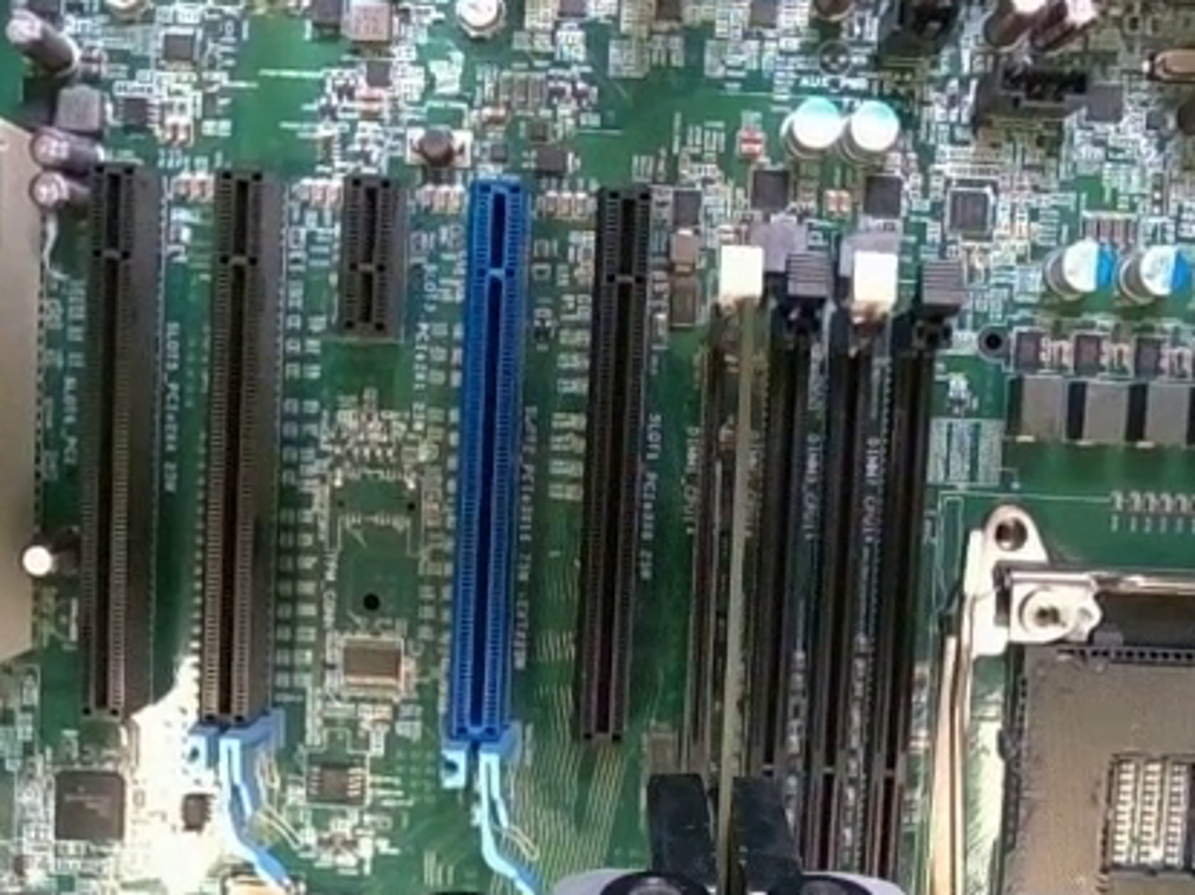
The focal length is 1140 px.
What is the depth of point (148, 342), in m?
0.182
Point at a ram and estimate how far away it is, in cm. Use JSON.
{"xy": [734, 538], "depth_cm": 17.8}
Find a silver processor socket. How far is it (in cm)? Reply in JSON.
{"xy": [1158, 780], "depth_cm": 19.3}
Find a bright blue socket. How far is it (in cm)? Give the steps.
Location: (483, 460)
Opposite edges: (477, 752), (498, 178)
Span in the image = sqrt((498 - 477)^2 + (752 - 178)^2) = 574 px
True span ≈ 9.1 cm
Depth = focal length * true span / span in the image = 1140 * 9.1 / 574 = 18.1 cm
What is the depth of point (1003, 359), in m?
0.189
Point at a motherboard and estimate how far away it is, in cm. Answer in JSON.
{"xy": [368, 648], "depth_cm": 19.0}
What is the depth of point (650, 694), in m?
0.191
